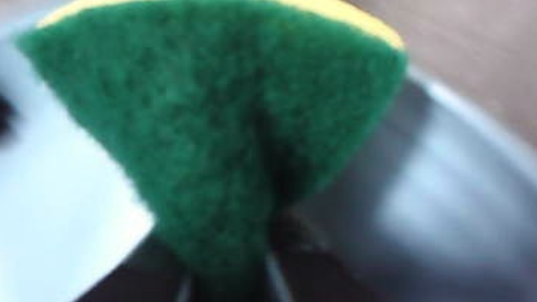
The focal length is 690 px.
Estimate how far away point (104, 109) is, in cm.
9.8
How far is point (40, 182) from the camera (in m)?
0.248
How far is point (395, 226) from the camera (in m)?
0.260
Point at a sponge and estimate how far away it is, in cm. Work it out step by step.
Location: (231, 83)
Edge pixels: (126, 172), (350, 5)
Size in the image = √((350 - 126)² + (172 - 5)²) = 279 px
Physical size ≈ 4.2 cm
Distance from the camera = focal length × physical size / size in the image = 690 × 4.2 / 279 = 10.4 cm
